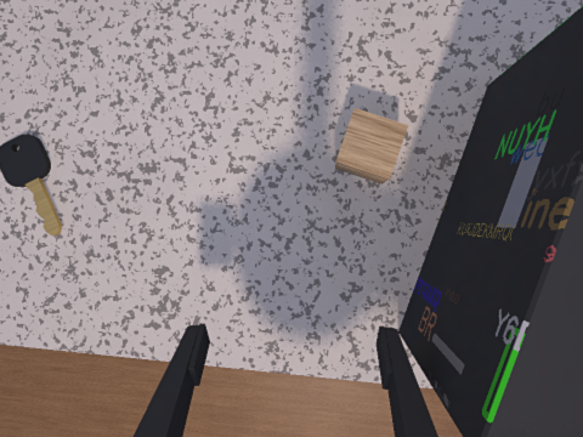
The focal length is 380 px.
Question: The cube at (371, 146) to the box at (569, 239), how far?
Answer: About 3 inches.

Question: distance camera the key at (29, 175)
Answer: Looks like 7 inches.

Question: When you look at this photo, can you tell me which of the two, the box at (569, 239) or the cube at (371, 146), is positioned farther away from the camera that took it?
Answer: I think the cube.

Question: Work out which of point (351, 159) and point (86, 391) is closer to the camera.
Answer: Point (351, 159), by the look of it.

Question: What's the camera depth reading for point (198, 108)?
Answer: Maybe 7 inches.

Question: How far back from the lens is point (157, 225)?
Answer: Around 7 inches.

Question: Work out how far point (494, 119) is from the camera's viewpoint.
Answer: That's 6 inches.

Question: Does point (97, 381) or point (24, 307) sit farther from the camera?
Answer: Point (97, 381), it's more distant.

